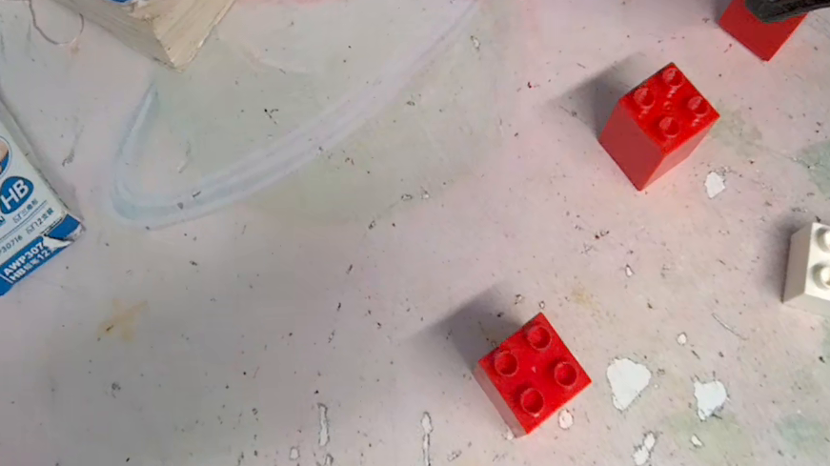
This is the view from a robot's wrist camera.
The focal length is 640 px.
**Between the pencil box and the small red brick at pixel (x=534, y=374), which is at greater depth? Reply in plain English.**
The more distant is the pencil box.

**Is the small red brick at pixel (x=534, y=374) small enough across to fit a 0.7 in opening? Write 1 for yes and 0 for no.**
0

